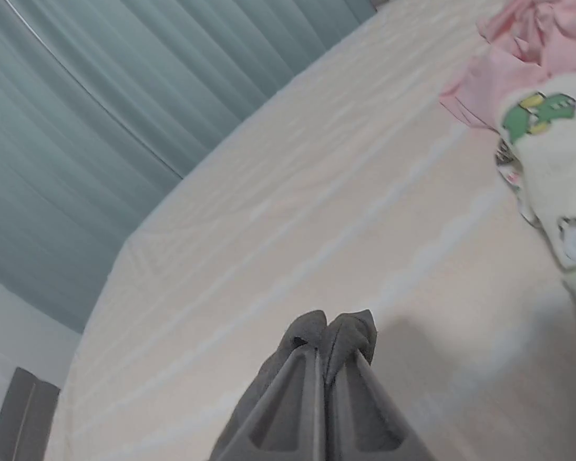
distance camera the surface at x=502, y=182
Answer in inches. Just the number.
6.0
The surface at x=465, y=325 closer than 2.5 inches to the lens?
No
Tell me the distance between the surface at x=244, y=138 and the surface at x=412, y=370. Answer in inches. Just the number.
29.1
I'd like to know the distance between the surface at x=502, y=182 and the surface at x=465, y=325. Answer in inches. Just the number.
4.1
Checking: how far is the surface at x=107, y=215 from my camera right now? Answer in inches. Just the number.
56.6
Can you estimate how far the surface at x=107, y=215 is from the surface at x=242, y=379? Answer in inches. Just the number.
62.9
